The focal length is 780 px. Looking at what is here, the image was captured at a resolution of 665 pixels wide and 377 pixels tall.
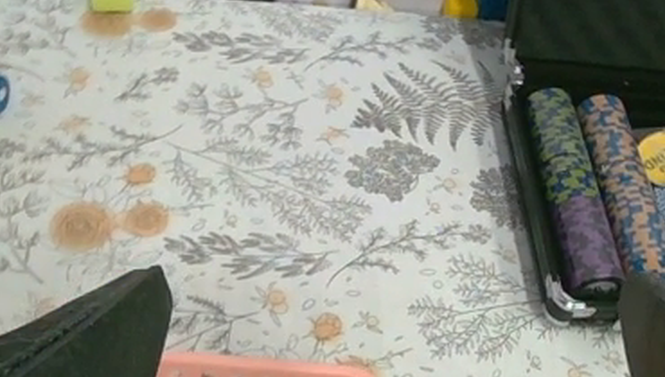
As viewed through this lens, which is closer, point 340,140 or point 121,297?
point 121,297

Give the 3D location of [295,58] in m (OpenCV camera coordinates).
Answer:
(-0.029, -0.108, 0.647)

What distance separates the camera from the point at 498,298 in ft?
1.719

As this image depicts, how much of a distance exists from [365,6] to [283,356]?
352 mm

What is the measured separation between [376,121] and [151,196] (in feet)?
0.599

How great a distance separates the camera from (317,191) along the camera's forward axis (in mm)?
564

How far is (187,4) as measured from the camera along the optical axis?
2.201 ft

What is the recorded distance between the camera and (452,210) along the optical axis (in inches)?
22.26

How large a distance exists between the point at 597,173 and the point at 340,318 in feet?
0.730

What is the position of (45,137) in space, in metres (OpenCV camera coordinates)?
(-0.201, -0.036, 0.566)

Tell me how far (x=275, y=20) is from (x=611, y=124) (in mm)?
295

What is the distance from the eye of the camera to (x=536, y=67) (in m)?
0.615

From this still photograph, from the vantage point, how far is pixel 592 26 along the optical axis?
2.010ft

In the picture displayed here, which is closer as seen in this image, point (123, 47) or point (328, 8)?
point (123, 47)

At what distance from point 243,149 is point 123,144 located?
0.279 ft

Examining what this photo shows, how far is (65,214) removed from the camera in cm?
52.8

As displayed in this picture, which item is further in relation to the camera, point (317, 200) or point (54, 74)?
point (54, 74)

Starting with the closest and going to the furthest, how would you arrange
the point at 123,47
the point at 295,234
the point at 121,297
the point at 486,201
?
1. the point at 121,297
2. the point at 295,234
3. the point at 486,201
4. the point at 123,47

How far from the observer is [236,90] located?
2.020ft

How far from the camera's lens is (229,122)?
59.4cm

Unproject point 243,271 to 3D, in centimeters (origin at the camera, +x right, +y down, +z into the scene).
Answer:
(-5.7, 5.5, 51.5)

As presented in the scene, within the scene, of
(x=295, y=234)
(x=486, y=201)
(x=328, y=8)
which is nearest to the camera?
(x=295, y=234)

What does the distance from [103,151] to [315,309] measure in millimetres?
193
